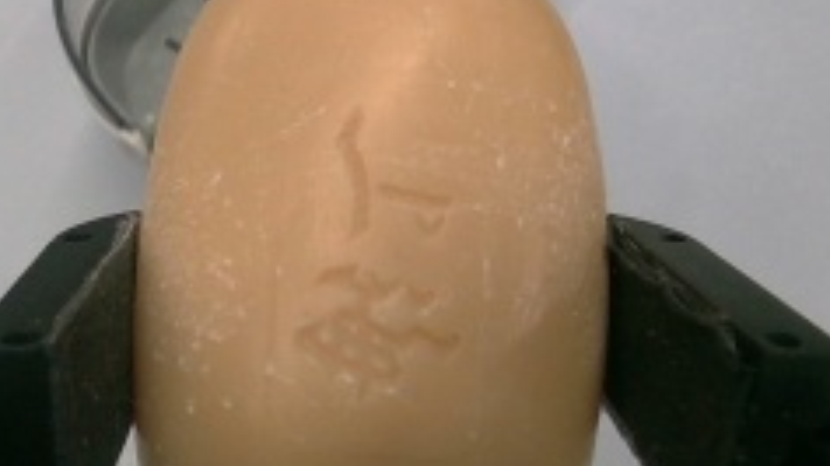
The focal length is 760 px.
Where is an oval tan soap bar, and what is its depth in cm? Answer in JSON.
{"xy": [372, 264], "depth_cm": 8.0}
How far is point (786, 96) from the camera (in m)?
0.22
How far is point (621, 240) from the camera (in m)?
0.10
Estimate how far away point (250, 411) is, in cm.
8.1
